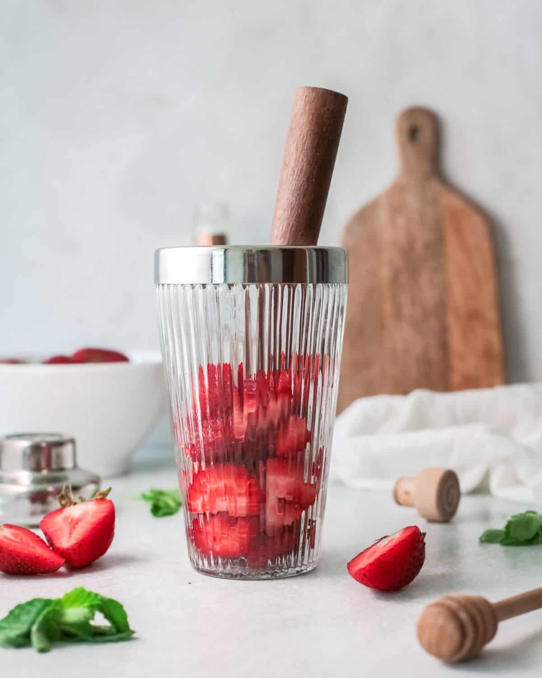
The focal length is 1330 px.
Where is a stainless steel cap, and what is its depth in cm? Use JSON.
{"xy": [250, 264], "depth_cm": 62.8}
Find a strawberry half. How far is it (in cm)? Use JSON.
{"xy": [390, 561], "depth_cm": 62.5}
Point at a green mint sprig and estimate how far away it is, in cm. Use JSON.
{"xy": [162, 501], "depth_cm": 81.6}
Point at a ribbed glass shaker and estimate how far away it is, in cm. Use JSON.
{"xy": [253, 398], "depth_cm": 63.7}
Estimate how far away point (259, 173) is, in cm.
110.1
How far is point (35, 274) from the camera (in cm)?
110.8
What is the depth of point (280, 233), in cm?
66.1
